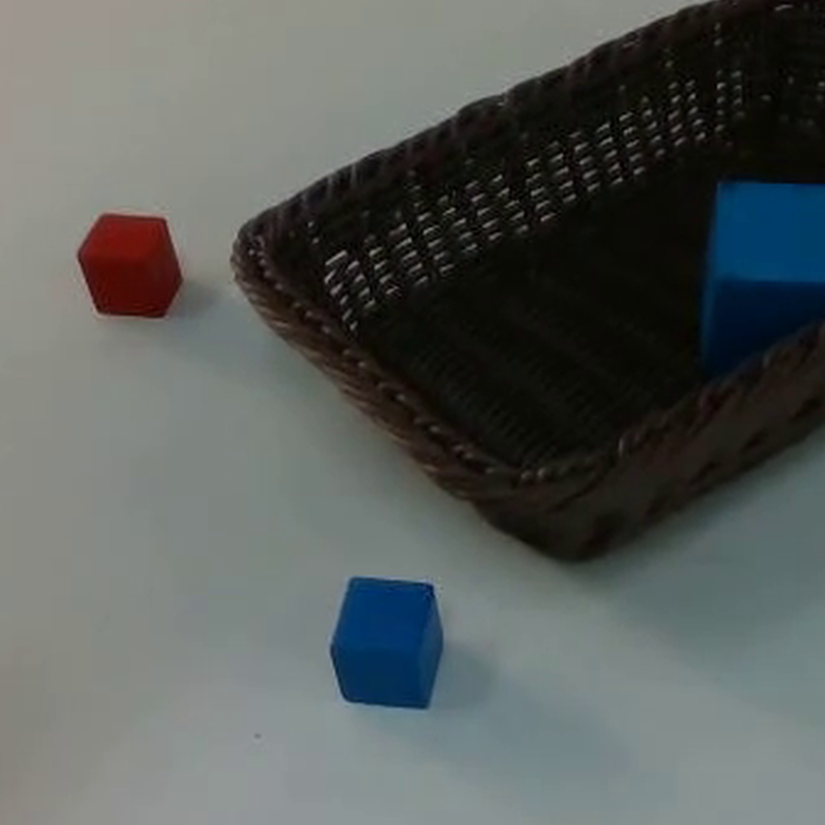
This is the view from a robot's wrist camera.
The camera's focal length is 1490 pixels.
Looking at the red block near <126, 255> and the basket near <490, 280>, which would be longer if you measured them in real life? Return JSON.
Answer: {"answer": "basket"}
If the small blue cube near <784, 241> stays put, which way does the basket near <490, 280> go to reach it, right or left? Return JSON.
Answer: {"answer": "right"}
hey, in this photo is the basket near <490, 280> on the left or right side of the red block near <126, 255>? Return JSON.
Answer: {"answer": "right"}
